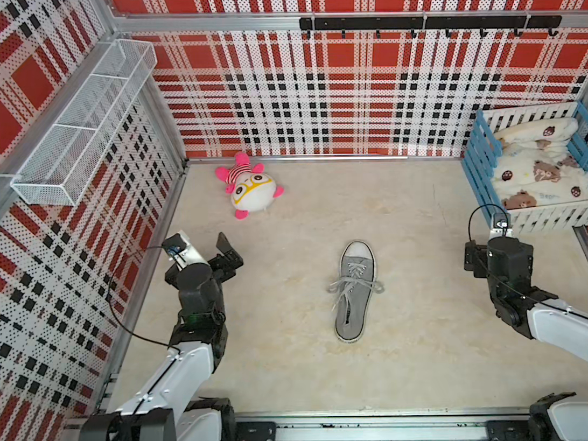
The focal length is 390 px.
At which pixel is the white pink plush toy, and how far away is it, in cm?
(250, 188), 106.4 cm
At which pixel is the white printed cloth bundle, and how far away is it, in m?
(534, 166), 1.059 m
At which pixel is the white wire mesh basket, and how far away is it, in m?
(51, 176), 0.690 m
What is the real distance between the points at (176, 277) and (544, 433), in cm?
66.4
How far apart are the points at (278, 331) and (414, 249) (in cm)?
42.0
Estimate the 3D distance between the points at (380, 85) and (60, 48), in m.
0.727
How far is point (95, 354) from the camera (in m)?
0.867
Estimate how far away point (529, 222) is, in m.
1.026
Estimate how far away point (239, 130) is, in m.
1.236
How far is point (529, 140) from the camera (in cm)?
110.2
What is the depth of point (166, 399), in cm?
47.3
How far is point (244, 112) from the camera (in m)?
1.175
